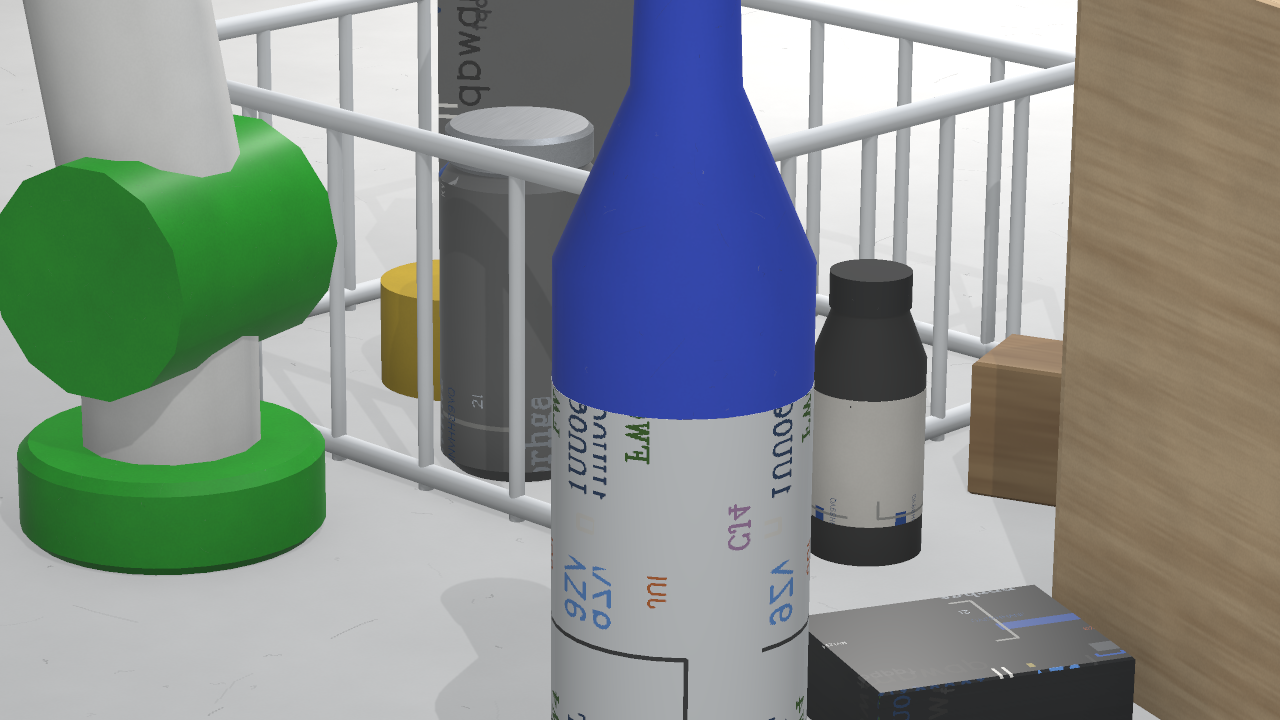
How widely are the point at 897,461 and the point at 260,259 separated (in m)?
0.240

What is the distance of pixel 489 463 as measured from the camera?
147.0 centimetres

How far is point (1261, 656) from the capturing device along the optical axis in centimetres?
119.9

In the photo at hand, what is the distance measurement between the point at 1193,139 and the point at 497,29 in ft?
1.506

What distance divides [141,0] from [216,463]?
0.170m

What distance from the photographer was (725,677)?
110.0 centimetres

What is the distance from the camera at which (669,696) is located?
1.099 m

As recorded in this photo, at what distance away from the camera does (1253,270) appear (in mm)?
1177

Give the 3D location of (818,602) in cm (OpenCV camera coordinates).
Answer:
(6.3, 8.6, 135.7)

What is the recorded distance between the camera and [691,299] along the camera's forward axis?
1.064 metres

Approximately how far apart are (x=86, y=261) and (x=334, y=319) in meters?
0.150

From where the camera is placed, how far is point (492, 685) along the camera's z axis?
1280 millimetres

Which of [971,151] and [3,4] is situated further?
[3,4]

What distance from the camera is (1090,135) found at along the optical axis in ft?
4.106

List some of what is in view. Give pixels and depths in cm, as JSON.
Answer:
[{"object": "bottle", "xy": [868, 419], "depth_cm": 137.5}]

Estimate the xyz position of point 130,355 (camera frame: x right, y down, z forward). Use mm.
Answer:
(-180, -2, 1355)

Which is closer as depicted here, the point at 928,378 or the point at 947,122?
the point at 947,122

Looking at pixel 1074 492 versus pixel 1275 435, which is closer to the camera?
pixel 1275 435
